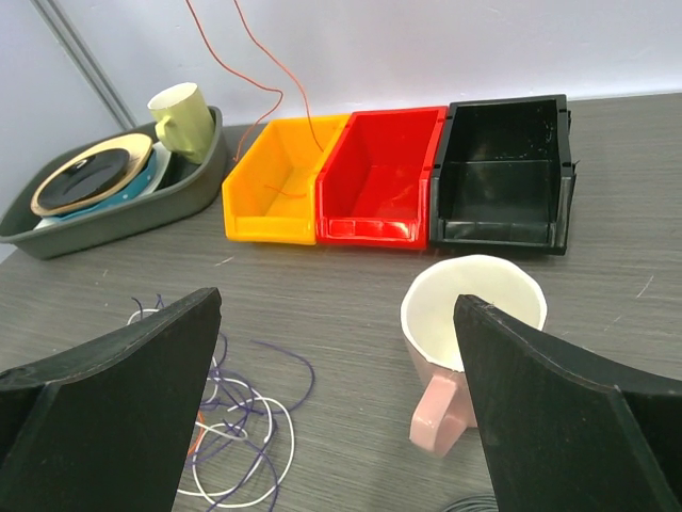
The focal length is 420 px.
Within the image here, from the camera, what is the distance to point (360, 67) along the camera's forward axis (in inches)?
26.06

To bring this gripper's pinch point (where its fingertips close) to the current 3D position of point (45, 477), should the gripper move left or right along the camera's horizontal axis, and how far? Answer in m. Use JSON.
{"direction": "left", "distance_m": 0.045}

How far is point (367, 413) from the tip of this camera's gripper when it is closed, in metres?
0.216

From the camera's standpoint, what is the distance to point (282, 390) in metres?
0.368

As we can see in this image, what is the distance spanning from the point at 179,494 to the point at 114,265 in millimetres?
353

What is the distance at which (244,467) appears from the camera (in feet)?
1.080

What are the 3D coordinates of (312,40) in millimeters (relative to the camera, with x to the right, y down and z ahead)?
(-47, -339, 653)

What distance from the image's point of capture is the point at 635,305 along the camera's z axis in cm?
33.6

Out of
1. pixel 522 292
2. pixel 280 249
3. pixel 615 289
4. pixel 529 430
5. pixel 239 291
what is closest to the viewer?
pixel 529 430

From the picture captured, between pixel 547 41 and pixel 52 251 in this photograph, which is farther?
pixel 52 251

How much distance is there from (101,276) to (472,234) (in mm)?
481

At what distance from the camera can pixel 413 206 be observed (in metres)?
0.488

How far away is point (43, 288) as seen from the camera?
0.580m

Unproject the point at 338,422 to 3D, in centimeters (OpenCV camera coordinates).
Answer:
(-0.3, 13.5, 33.5)

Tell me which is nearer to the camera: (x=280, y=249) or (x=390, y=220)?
(x=390, y=220)

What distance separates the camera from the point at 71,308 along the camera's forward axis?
53.0cm

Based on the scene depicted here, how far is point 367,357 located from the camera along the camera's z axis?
1.211ft

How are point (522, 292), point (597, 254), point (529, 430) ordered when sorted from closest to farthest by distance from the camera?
point (529, 430)
point (522, 292)
point (597, 254)

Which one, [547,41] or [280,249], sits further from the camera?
[547,41]

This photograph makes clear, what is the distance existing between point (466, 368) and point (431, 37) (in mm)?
581

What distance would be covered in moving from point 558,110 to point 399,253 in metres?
0.213

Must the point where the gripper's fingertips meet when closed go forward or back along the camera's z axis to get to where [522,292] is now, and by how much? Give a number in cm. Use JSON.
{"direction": "forward", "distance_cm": 10.1}

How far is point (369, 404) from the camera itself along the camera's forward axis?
339 millimetres

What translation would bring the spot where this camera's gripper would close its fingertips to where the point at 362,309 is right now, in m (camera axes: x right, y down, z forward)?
(0.023, 0.035, 0.258)

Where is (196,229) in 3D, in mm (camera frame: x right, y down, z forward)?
(-202, -36, 576)

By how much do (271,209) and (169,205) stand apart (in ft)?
0.466

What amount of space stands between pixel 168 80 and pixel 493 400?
2.890ft
